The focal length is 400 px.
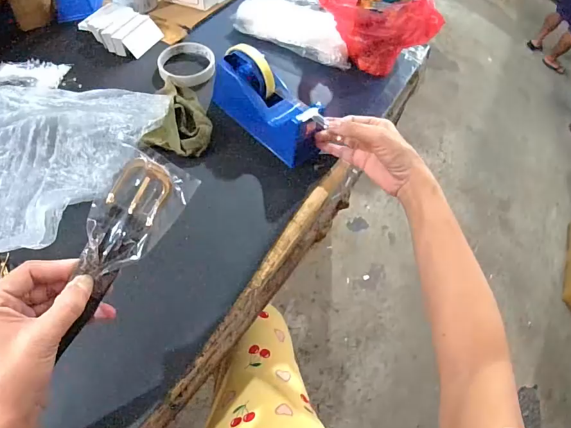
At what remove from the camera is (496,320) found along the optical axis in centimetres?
33.7

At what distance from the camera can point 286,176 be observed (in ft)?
1.612

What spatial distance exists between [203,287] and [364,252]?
3.186ft

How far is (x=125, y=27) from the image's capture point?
54.3 cm

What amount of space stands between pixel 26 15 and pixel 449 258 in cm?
79.4

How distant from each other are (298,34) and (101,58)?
0.326m

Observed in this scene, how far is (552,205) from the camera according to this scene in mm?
1638

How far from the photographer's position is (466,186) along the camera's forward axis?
147.6 cm

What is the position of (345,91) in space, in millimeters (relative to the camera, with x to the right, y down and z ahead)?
(99, -189, 589)

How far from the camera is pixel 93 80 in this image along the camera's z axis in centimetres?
57.4

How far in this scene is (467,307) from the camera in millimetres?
348

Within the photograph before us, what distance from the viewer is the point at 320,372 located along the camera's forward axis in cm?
110.2

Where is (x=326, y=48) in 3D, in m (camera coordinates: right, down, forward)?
(0.077, -0.261, 0.587)

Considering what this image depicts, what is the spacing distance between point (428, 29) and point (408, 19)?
0.148 feet

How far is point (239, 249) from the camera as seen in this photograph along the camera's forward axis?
0.434m

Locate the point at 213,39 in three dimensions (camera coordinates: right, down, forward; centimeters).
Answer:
(-10.4, -29.6, 60.9)
